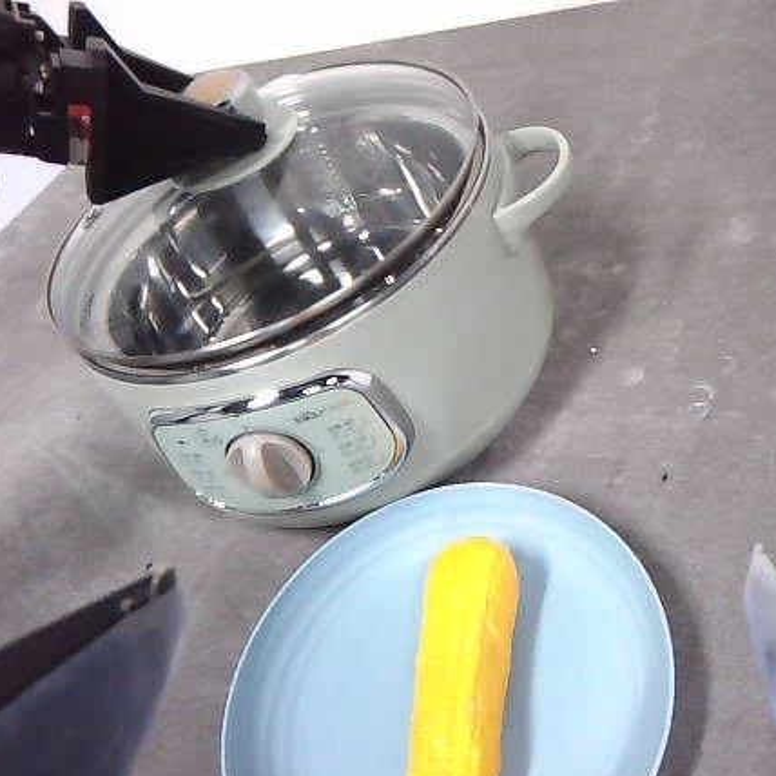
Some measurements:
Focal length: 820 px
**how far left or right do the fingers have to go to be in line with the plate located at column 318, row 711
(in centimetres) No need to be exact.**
left by 7 cm

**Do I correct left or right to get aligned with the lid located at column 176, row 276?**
left

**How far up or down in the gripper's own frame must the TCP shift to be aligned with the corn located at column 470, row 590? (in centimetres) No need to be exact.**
down by 12 cm

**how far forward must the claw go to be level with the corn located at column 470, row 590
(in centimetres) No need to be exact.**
19 cm

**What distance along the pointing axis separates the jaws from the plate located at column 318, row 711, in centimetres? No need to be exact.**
19 cm

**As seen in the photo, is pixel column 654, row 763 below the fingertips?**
yes

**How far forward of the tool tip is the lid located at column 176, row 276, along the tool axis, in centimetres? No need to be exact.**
38 cm

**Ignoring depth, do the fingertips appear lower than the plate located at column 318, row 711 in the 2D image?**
no

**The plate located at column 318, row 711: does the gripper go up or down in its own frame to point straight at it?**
down

